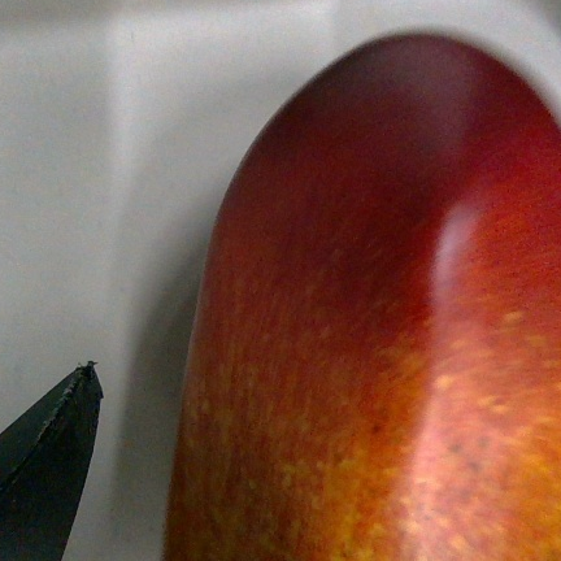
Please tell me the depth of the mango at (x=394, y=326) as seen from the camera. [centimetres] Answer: about 5.8 centimetres
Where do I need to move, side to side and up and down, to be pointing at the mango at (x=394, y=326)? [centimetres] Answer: right 0.6 centimetres, then up 3.5 centimetres
